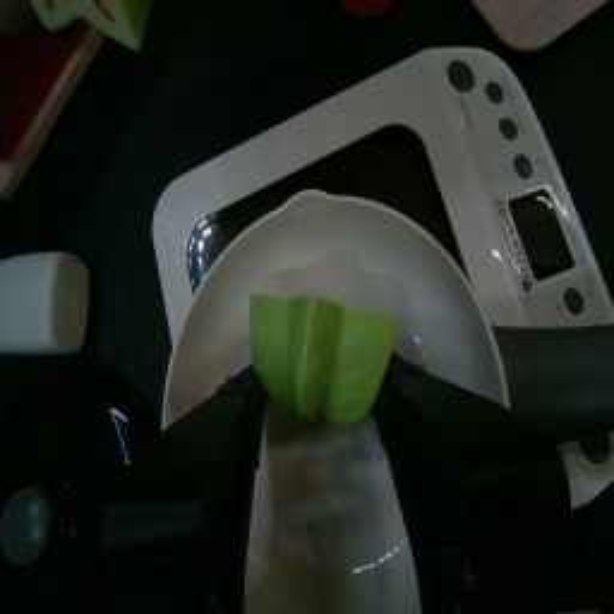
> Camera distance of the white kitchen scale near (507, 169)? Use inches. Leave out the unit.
6.2
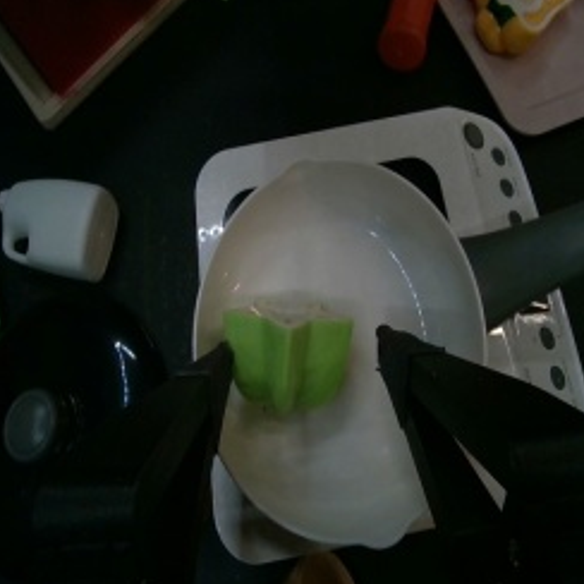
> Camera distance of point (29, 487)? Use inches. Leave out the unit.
7.3
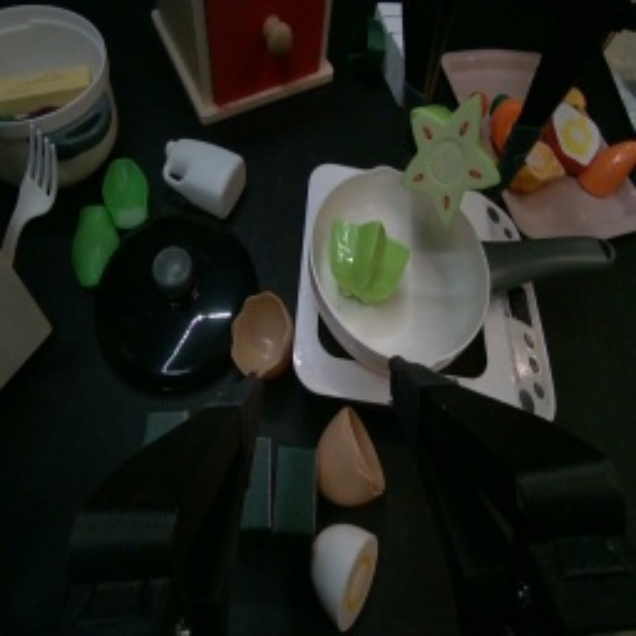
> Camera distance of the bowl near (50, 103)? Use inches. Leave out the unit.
11.7
